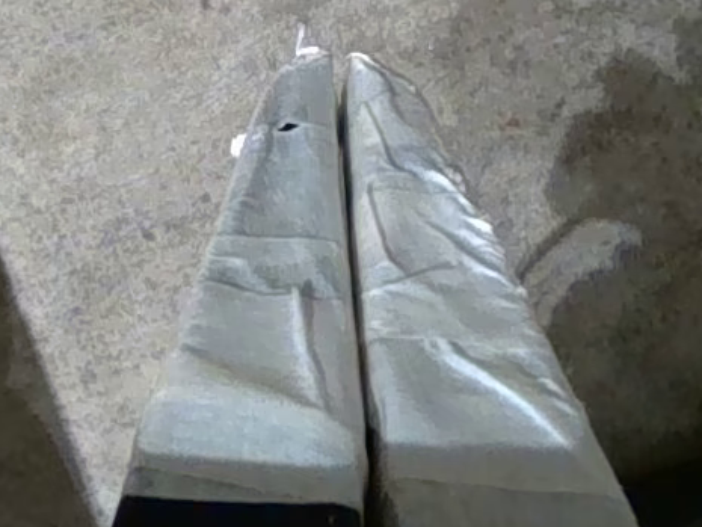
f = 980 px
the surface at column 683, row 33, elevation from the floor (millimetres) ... 0
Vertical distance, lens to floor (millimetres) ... 510
